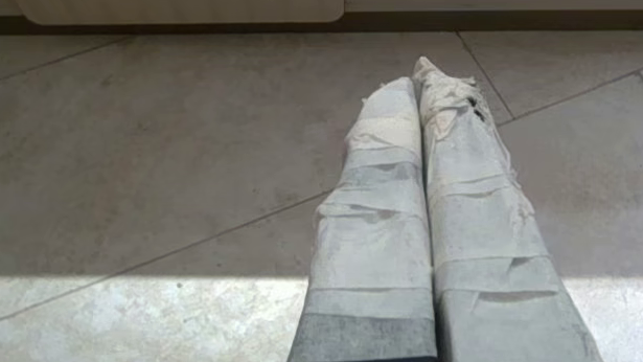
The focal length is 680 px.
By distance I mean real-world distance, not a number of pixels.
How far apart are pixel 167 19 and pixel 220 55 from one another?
83 millimetres

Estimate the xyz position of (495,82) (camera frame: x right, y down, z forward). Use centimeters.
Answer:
(22.7, -13.0, 86.2)

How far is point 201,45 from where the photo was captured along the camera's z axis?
0.92m

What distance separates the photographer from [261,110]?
868 millimetres

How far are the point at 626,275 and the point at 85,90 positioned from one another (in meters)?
0.71

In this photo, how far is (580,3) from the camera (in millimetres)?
837

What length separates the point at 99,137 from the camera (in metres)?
0.87

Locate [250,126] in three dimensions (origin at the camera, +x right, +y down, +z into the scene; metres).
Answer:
(-0.088, -0.071, 0.857)

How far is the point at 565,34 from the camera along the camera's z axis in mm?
887

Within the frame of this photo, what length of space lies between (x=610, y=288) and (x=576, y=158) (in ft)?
0.53

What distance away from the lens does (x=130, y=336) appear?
0.74m

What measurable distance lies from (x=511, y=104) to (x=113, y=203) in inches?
19.79

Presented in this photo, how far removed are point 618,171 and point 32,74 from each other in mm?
766

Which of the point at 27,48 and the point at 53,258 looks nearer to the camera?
the point at 53,258

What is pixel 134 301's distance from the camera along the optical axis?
761 millimetres

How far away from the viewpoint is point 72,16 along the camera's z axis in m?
0.88

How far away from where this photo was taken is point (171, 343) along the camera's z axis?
736 mm

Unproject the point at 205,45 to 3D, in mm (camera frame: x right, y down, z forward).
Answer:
(-157, -186, 923)

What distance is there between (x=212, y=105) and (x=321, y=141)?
153mm

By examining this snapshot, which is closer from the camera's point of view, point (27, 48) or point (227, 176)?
point (227, 176)
